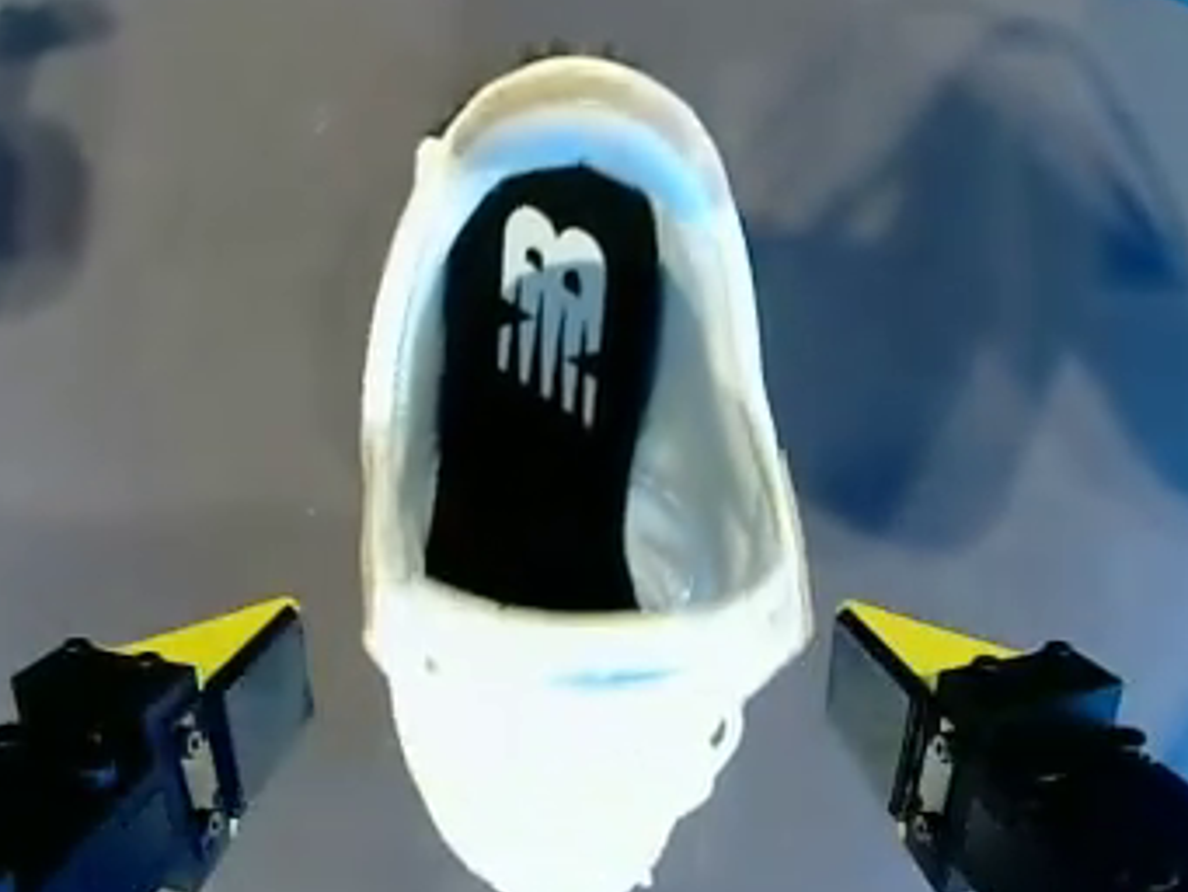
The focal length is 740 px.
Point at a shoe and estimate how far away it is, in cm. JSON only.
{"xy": [580, 534], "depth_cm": 21.5}
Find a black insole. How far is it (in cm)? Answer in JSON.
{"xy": [559, 259], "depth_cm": 19.7}
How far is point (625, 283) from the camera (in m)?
0.199
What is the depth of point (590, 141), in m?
0.125
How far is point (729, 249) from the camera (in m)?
0.152
